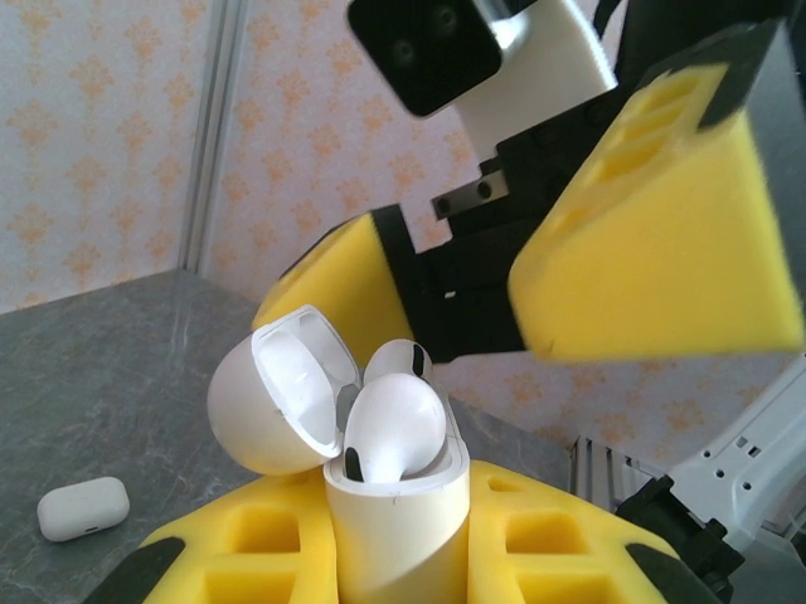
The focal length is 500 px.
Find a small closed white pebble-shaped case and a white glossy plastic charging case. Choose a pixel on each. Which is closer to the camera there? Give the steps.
Small closed white pebble-shaped case: pixel (83, 508), depth ≈ 37.9 cm
White glossy plastic charging case: pixel (398, 530), depth ≈ 6.3 cm
Compare the depths: 6.3 < 37.9
Closer: white glossy plastic charging case
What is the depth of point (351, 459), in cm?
6.8
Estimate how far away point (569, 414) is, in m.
0.743
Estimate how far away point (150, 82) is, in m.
0.698
